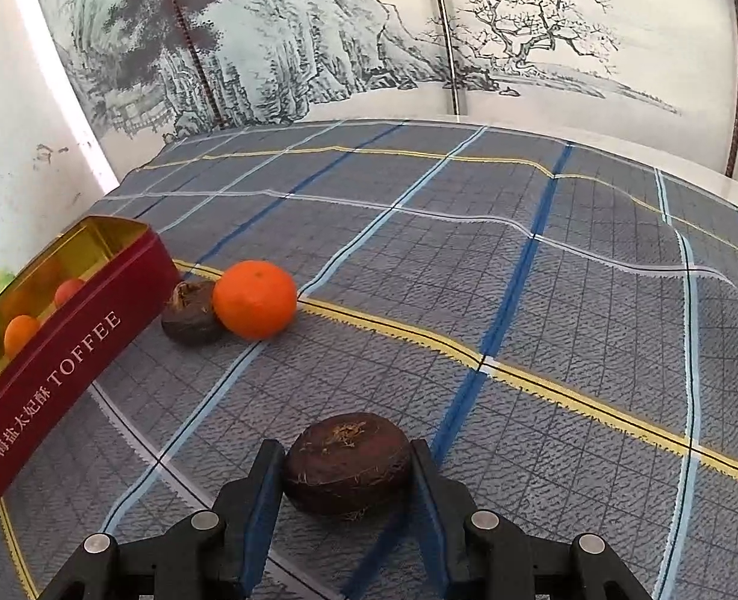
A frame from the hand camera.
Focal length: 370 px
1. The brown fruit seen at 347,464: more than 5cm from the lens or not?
yes
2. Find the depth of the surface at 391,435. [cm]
10.5
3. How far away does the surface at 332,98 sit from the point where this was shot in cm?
62.3
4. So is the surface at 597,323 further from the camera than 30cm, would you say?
no
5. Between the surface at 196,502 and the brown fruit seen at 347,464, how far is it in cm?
7.4
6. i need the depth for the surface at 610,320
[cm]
15.7
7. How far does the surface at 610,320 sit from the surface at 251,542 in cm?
17.9
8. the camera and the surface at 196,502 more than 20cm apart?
no
